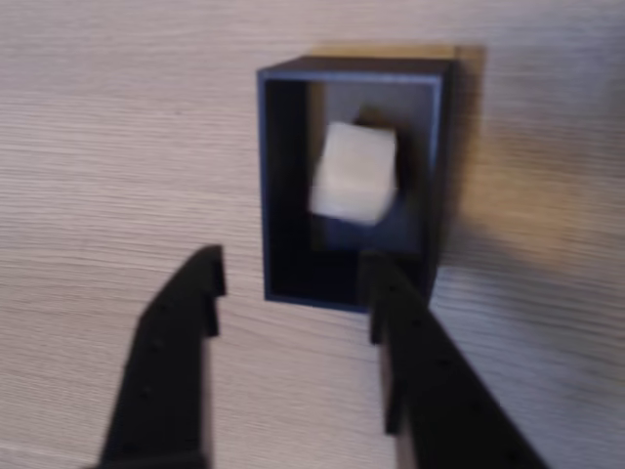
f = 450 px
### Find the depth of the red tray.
No red tray in view.

### Do you see a black box anywhere? Answer yes or no.
Yes.

### Is it more than 20 cm from the camera to point (318,280)? Answer yes or no.
No.

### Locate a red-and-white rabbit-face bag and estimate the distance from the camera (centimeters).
No red-and-white rabbit-face bag in view.

